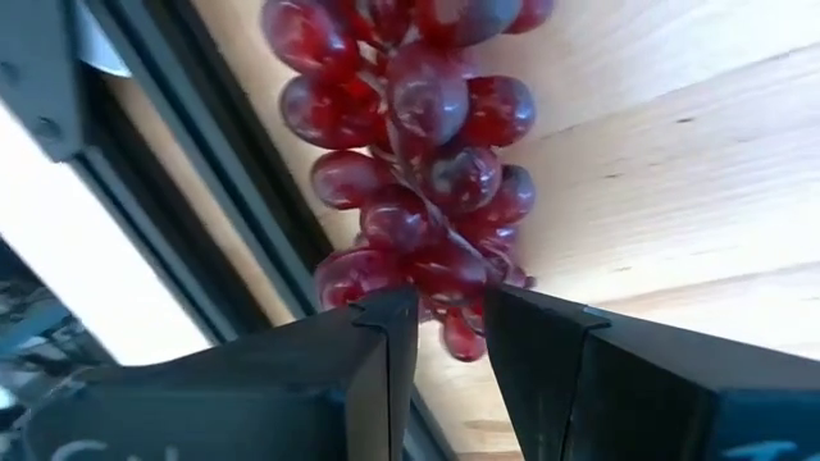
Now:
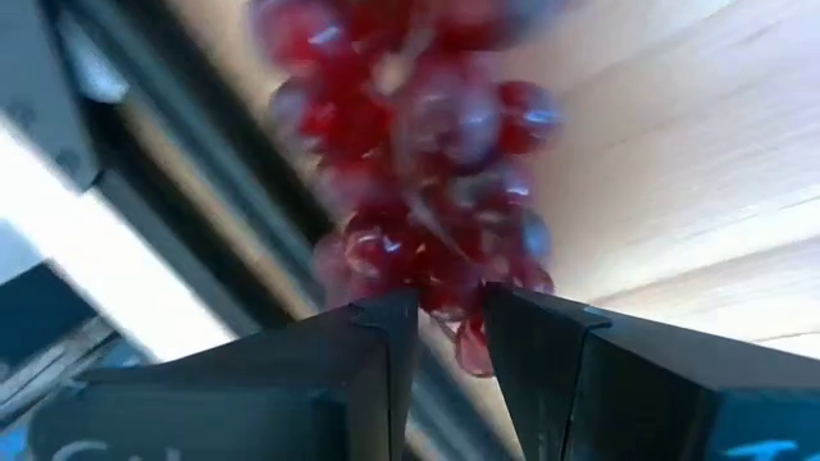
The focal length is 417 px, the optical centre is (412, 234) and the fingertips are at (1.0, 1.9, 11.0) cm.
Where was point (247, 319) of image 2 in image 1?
[227, 319]
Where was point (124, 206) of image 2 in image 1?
[105, 185]
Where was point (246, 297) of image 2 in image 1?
[226, 297]
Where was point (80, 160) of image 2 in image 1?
[65, 132]
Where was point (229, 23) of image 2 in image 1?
[246, 23]
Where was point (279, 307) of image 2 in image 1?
[260, 310]
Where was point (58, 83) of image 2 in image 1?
[60, 51]
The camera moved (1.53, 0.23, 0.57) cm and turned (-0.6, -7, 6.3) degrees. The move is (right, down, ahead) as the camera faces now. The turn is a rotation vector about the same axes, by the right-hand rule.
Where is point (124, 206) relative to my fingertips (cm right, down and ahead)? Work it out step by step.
In image 1: (105, 185)
Lens distortion: small
With the camera's turn undone = (105, 185) rotated by (0.6, 7, -6.3) degrees = (174, 213)
Disparity in x = 174 - 124 = 50 px
Pixels from centre = 174 - 412 = -238 px
Depth = (focal length · move right - pixels from centre · move ahead) / disparity = (417 · 1.53 - (-238) · 0.57) / 50 = (638.01 - (-135.66)) / 50 = 773.67 / 50 = 15.5 cm
Right of the camera ≈ -10.9 cm
Down from the camera ≈ -1.0 cm
From the fingertips = (right, down, depth) - fingertips = (-10.9, -1.0, 15.5) - (1.0, 1.9, 11.0) = (-11.9, -2.9, 4.5) cm
Would closing now pinch that exact spot? no
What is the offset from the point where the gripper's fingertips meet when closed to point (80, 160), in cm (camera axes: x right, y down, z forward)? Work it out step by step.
In image 1: (65, 132)
Lens distortion: small
With the camera's turn undone = (65, 132) rotated by (0.6, 7, -6.3) degrees = (135, 169)
Disparity in x = 135 - 80 = 55 px
Pixels from centre = 135 - 412 = -277 px
Depth = (focal length · move right - pixels from centre · move ahead) / disparity = (417 · 1.53 - (-277) · 0.57) / 55 = (638.01 - (-157.89)) / 55 = 795.9 / 55 = 14.5 cm
Right of the camera ≈ -11.8 cm
Down from the camera ≈ -2.6 cm
From the fingertips = (right, down, depth) - fingertips = (-11.8, -2.6, 14.5) - (1.0, 1.9, 11.0) = (-12.8, -4.5, 3.5) cm
Would closing now pinch that exact spot? no
